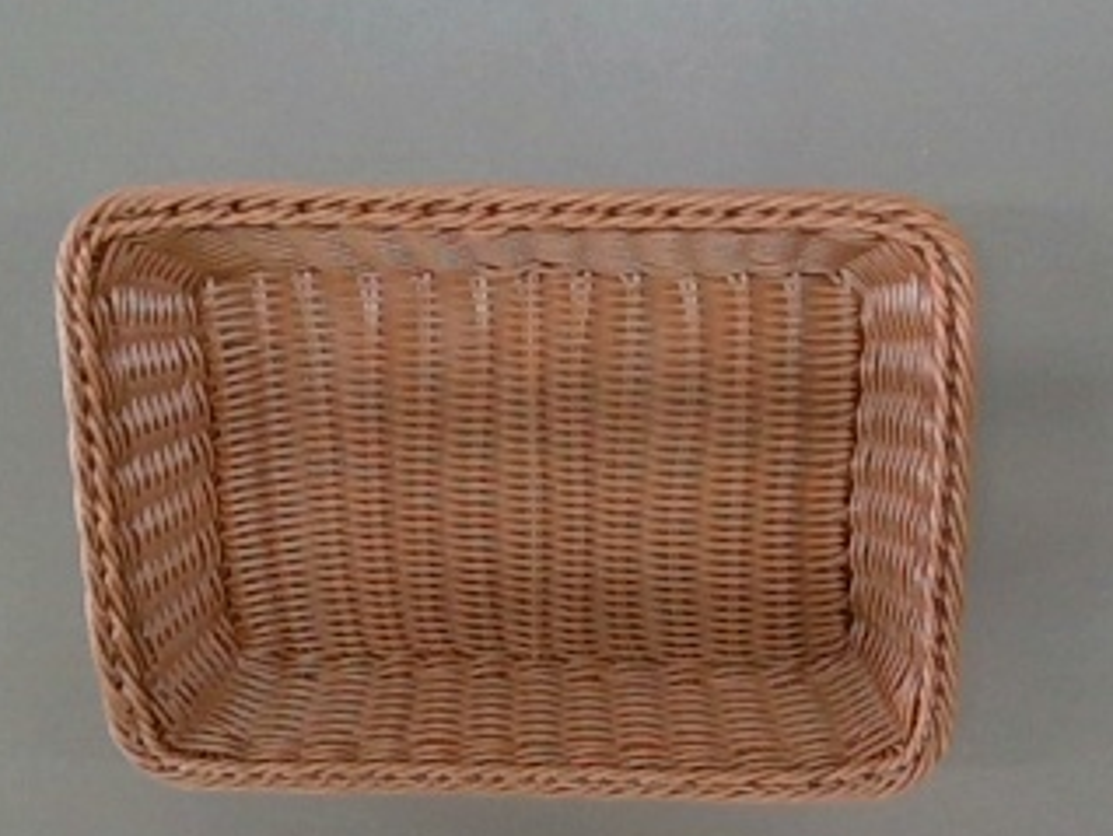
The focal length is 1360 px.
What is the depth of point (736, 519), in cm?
57.8
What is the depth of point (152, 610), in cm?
54.9
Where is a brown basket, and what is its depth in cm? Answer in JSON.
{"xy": [481, 487], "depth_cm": 57.7}
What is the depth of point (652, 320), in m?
0.556
